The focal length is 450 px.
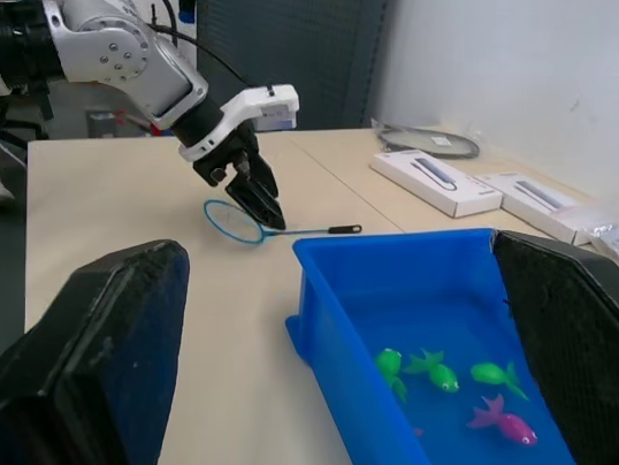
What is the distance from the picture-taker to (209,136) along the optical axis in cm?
40.7

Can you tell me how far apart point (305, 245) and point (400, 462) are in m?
0.169

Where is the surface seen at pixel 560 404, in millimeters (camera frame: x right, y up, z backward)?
(42, -29, -73)

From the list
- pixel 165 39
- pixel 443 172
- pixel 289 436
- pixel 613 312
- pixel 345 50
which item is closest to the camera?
pixel 613 312

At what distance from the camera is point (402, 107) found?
966 mm

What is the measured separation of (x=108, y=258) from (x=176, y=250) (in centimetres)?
1.5

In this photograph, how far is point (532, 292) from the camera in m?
0.082

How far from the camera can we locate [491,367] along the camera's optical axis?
1.026ft

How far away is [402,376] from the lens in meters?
0.314

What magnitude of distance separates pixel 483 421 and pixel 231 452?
0.520 feet

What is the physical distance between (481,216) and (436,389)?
0.367 metres

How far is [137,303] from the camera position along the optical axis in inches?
2.71

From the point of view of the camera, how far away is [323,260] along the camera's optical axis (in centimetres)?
34.2

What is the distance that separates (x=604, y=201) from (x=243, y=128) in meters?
0.532

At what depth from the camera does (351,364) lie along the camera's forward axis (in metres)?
0.251

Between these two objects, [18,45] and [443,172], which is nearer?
[18,45]

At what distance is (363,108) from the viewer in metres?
0.919

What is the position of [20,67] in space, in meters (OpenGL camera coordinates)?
(-0.210, 0.120, -0.327)

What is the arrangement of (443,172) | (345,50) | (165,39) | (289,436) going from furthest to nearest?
(345,50), (443,172), (165,39), (289,436)

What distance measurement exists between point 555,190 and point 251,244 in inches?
18.93

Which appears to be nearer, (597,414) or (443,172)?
(597,414)

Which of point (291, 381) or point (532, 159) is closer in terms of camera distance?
point (291, 381)

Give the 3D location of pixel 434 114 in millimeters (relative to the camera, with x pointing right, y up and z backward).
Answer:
(252, 238, -903)
